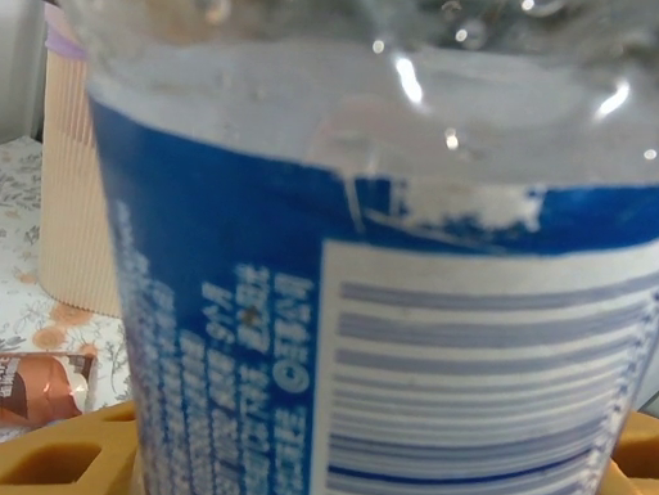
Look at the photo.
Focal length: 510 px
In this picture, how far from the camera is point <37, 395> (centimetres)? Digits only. 39.8
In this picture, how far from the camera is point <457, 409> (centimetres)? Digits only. 4.8
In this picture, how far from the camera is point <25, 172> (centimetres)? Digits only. 69.1
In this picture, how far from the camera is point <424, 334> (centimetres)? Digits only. 4.6
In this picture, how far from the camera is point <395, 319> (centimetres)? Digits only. 4.6
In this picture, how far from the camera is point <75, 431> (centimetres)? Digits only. 7.7
